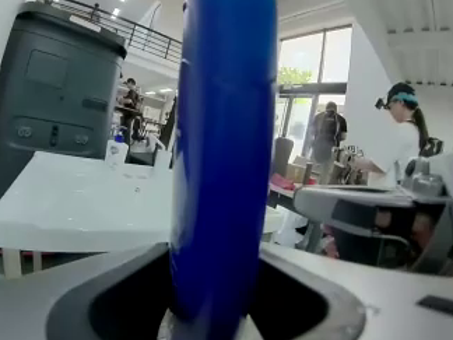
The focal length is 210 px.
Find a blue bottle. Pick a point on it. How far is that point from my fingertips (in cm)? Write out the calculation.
Where the fingertips would meet: at (220, 236), depth: about 11.0 cm
Blue bottle: at (228, 63), depth: about 5.9 cm
Forward = object depth - fingertip depth = 5.9 - 11.0 = -5.1 cm
Right of the fingertips: about -0.1 cm
Down from the fingertips: about -7.6 cm
Total distance = sqrt(forward^2 + right^2 + down^2) = sqrt((-5.1)^2 + (-0.1)^2 + (-7.6)^2) = 9.2 cm
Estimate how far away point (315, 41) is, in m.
5.341
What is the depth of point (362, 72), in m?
3.977
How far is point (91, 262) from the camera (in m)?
0.070
